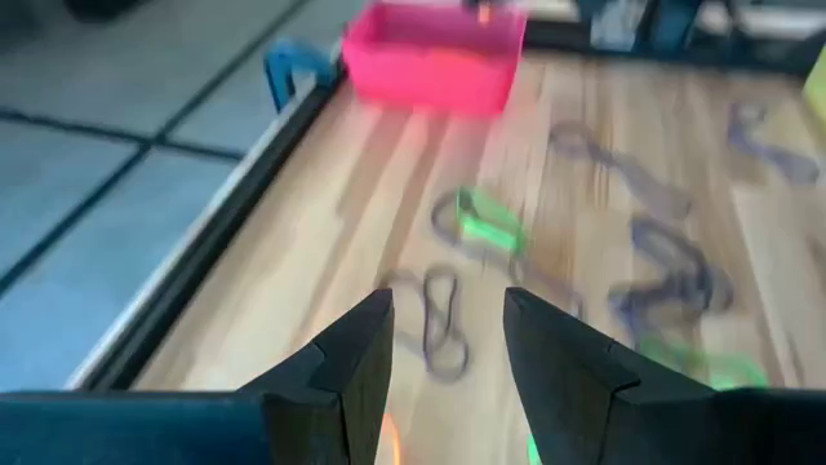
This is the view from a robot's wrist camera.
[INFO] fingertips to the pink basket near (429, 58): 0.383 m
